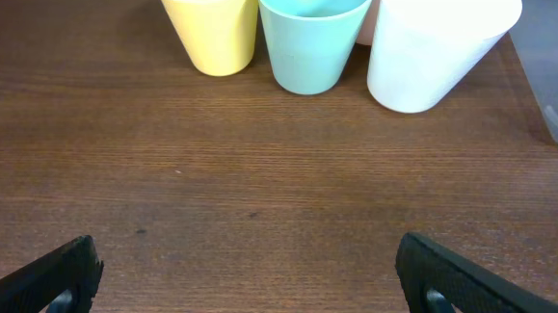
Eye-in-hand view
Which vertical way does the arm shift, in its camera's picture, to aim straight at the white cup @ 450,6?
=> Head up to aim at the white cup @ 450,6.
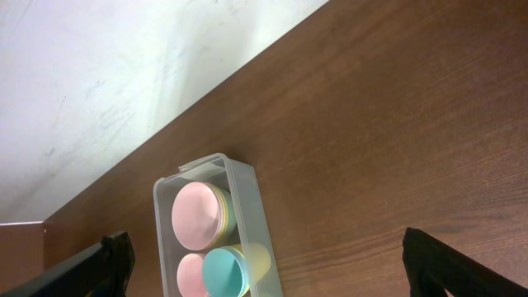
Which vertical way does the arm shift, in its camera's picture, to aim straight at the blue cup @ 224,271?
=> Head down to aim at the blue cup @ 224,271.
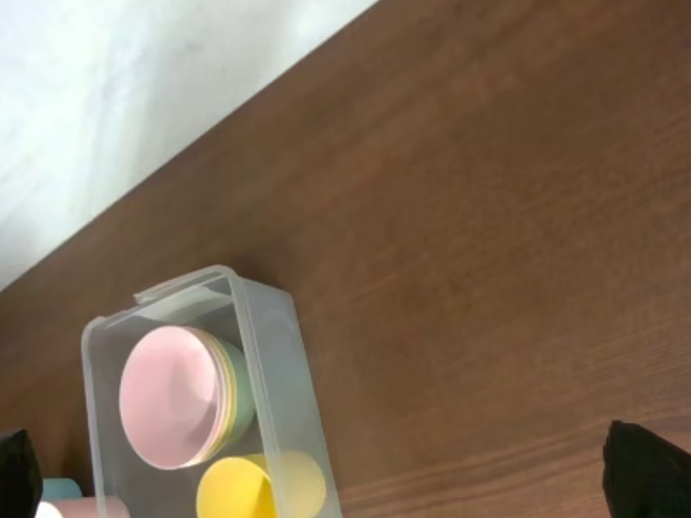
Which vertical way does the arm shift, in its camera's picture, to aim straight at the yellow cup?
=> Head down to aim at the yellow cup.
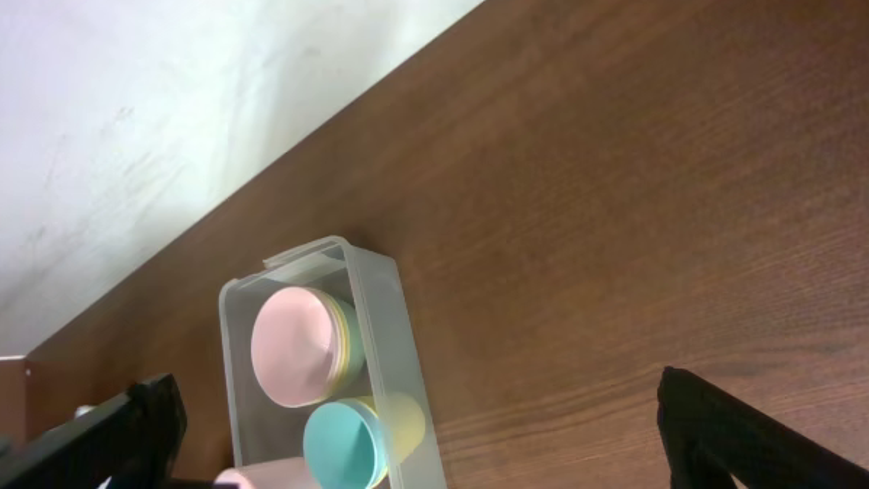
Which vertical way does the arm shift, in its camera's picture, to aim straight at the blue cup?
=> Head down to aim at the blue cup.
